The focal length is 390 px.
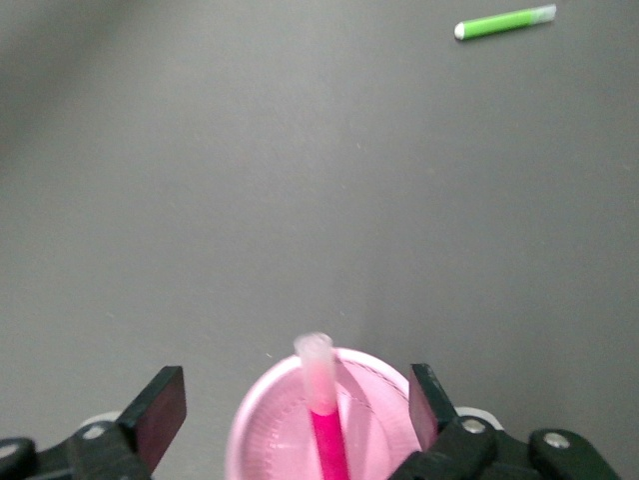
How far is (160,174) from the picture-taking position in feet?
1.148

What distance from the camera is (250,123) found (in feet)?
1.252

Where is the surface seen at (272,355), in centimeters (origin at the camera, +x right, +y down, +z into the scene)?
(-3.5, 7.8, 27.1)

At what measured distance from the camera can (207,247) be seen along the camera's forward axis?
12.33 inches

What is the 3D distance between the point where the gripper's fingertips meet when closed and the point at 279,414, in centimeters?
3.5

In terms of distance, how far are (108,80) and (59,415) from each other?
33.5 cm

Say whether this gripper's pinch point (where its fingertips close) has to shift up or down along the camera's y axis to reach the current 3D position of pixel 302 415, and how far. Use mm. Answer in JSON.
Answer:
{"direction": "down", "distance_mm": 29}

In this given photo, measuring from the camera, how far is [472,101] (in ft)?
1.305

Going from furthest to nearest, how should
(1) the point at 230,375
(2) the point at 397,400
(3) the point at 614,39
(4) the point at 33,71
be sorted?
(3) the point at 614,39, (4) the point at 33,71, (1) the point at 230,375, (2) the point at 397,400

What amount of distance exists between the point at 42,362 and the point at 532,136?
0.454m

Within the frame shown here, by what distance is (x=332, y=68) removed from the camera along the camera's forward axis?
0.422 metres

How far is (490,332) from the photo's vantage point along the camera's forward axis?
0.279 meters

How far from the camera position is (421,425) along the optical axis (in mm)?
132

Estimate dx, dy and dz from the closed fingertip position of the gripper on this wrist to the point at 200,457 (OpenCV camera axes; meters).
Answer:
(-0.066, 0.071, 0.076)

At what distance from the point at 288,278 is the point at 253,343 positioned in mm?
55

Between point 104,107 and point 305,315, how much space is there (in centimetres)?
30.4

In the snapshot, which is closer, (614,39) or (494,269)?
(494,269)

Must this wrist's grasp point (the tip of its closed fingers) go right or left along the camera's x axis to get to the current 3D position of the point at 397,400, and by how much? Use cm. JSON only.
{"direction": "right", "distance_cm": 4.7}

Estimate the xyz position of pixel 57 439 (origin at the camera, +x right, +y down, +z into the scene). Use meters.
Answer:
(-0.169, 0.124, 0.244)

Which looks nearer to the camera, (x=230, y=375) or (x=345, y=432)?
(x=345, y=432)

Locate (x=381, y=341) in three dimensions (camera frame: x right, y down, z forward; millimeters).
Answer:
(42, 69, 276)

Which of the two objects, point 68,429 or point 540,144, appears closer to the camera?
point 68,429

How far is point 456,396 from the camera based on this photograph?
0.257 meters

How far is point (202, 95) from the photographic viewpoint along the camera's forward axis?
40.1 cm

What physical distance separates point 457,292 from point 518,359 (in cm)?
6.1

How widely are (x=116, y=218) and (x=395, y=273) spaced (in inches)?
9.35

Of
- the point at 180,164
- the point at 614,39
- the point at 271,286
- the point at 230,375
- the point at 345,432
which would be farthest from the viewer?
the point at 614,39
